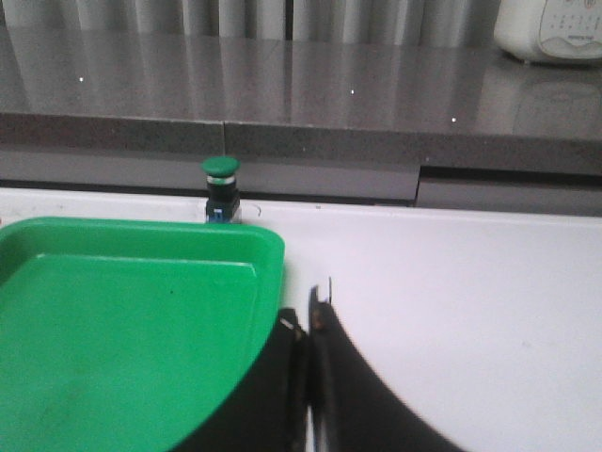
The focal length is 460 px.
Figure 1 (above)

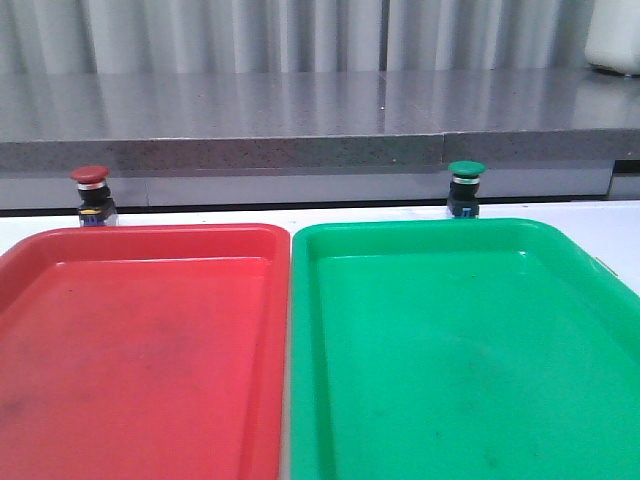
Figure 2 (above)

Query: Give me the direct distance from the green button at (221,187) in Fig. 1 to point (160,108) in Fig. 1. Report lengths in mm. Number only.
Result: 161
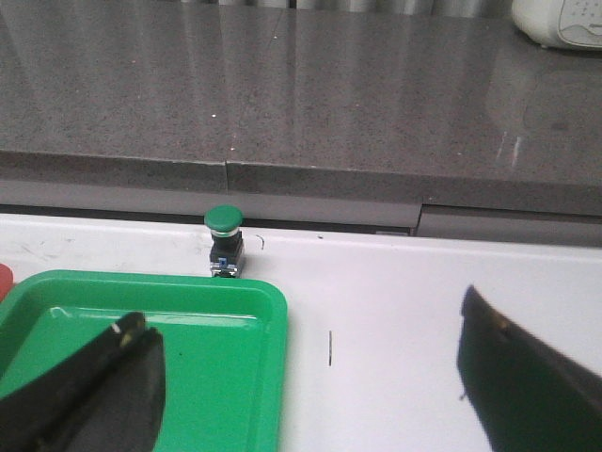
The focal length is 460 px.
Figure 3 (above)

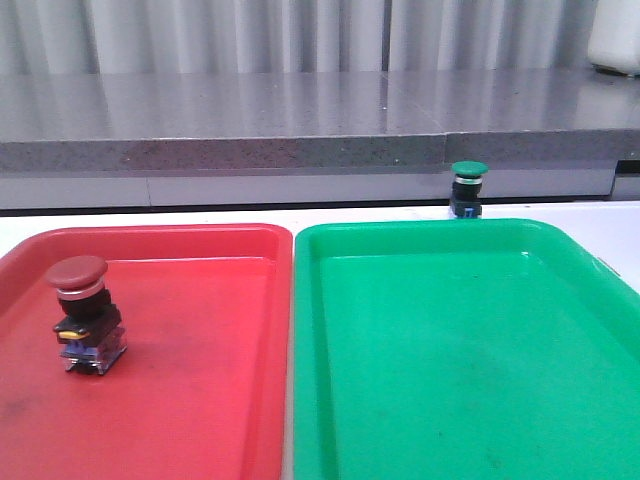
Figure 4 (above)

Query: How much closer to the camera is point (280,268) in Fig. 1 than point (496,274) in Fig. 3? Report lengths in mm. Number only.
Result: 130
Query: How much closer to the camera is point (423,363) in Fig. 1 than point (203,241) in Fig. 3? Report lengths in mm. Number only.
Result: 212
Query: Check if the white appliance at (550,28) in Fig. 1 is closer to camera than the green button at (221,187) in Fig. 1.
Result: no
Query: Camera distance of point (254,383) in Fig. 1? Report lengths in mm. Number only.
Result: 79
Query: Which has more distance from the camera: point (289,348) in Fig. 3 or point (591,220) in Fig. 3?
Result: point (591,220) in Fig. 3
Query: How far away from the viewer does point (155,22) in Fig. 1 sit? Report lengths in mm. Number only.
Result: 1094
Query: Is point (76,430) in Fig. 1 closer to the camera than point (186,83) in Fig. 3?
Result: yes
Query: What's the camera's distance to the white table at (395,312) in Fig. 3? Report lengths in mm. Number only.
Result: 472
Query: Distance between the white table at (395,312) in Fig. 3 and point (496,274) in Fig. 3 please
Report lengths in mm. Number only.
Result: 134
